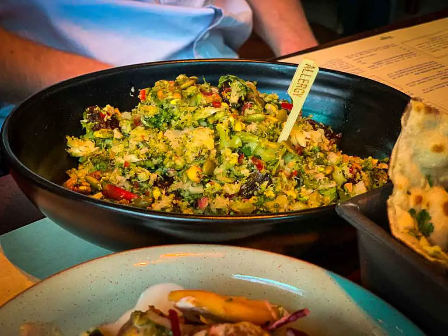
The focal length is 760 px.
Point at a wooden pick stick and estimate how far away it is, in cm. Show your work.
Pixel: (299, 93)
Edges: (279, 142), (310, 61)
Span in the image = sqrt((310 - 279)**2 + (142 - 61)**2) = 87 px
Real span ~ 5.5 cm
Distance = focal length * real span / span in the image = 760 * 5.5 / 87 = 48.0 cm
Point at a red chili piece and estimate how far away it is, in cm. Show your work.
Pixel: (117, 193)
Edges: (103, 189), (136, 197)
Span in the image = sqrt((136 - 103)**2 + (197 - 189)**2) = 34 px
Real span ~ 2.1 cm
Distance = focal length * real span / span in the image = 760 * 2.1 / 34 = 46.9 cm
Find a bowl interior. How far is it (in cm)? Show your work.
Pixel: (115, 85)
Edges: (5, 123), (407, 97)
Span in the image = sqrt((407 - 5)**2 + (123 - 97)**2) = 403 px
Real span ~ 28.1 cm
Distance = focal length * real span / span in the image = 760 * 28.1 / 403 = 53.0 cm
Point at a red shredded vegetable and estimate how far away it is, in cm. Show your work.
Pixel: (288, 319)
Edges: (266, 329), (309, 310)
Span in the image = sqrt((309 - 266)**2 + (329 - 310)**2) = 47 px
Real span ~ 2.0 cm
Distance = focal length * real span / span in the image = 760 * 2.0 / 47 = 32.3 cm
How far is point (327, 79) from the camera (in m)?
0.55
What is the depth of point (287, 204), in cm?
44.7
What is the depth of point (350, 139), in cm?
53.8
